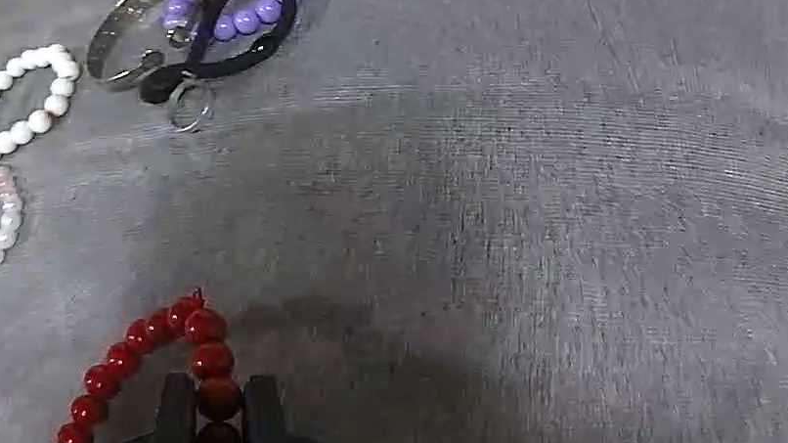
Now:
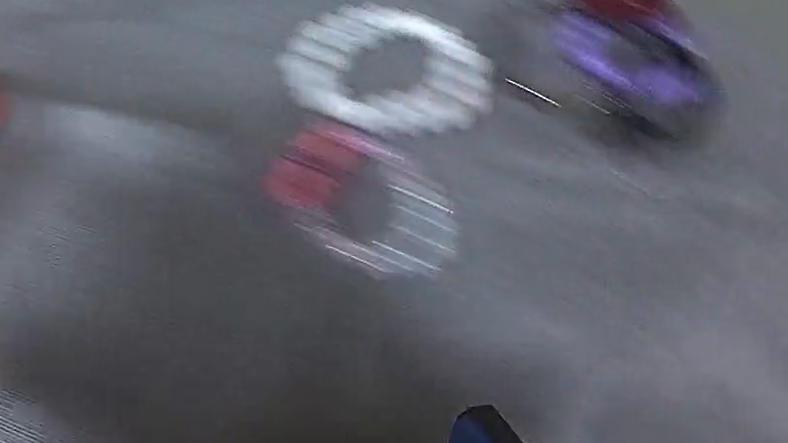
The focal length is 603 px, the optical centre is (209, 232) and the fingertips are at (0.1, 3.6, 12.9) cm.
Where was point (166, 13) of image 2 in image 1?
out of view
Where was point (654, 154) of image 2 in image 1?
[218, 92]
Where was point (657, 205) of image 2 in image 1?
[199, 142]
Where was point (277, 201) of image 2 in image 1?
out of view
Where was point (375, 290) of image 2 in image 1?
out of view
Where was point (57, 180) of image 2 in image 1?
out of view
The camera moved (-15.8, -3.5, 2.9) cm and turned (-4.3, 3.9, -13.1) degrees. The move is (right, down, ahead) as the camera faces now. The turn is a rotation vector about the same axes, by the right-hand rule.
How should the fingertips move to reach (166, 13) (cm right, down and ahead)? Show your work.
Same point in image 1: out of view, so can't triangulate
Depth ≈ 27.1 cm
Right of the camera ≈ -2.0 cm
Down from the camera ≈ -10.4 cm
From the fingertips = (right, down, depth) - fingertips = (-2.0, -10.4, 27.1) - (0.1, 3.6, 12.9) = (-2.1, -14.0, 14.2) cm
Between the fingers? no
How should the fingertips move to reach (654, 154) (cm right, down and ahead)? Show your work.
Same point in image 1: (218, 92)
Lens distortion: too large to triangulate
Depth ≈ 17.4 cm
Right of the camera ≈ 16.2 cm
Down from the camera ≈ -2.8 cm
From the fingertips = (right, down, depth) - fingertips = (16.2, -2.8, 17.4) - (0.1, 3.6, 12.9) = (16.1, -6.4, 4.5) cm
Between the fingers? no
